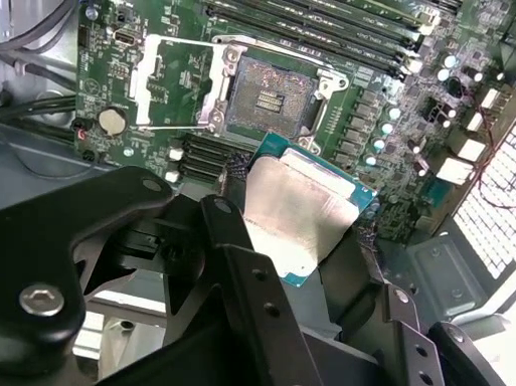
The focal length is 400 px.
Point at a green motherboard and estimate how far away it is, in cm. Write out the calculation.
Position in the image: (186, 80)
Opposite edges: (75, 121), (457, 121)
Apparent span = 457 - 75 = 382 px
True span ≈ 29.4 cm
Distance from the camera = focal length · true span / apparent span = 400 · 29.4 / 382 = 30.8 cm
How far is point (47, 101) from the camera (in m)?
0.316
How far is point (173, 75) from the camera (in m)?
0.293
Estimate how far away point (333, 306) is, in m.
0.137
